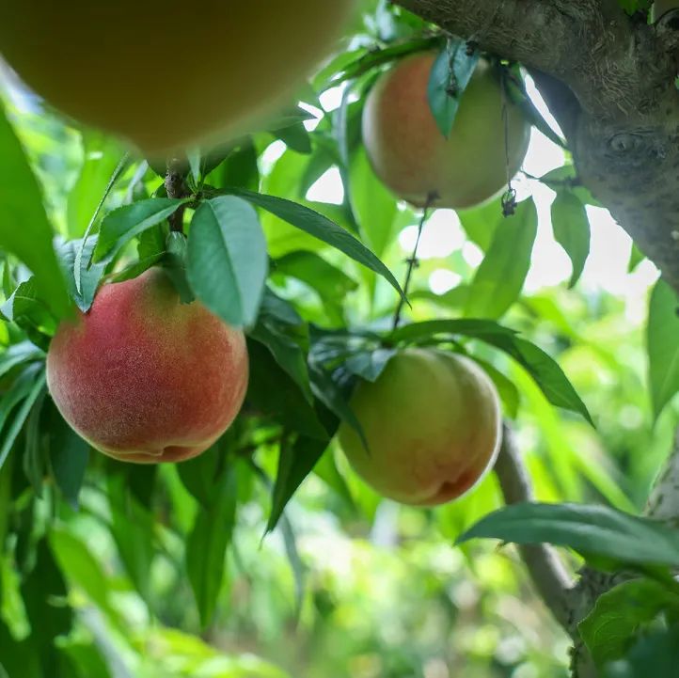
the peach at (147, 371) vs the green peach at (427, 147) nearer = The peach.
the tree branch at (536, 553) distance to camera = 63.9 cm.
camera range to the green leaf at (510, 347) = 57.0 cm.
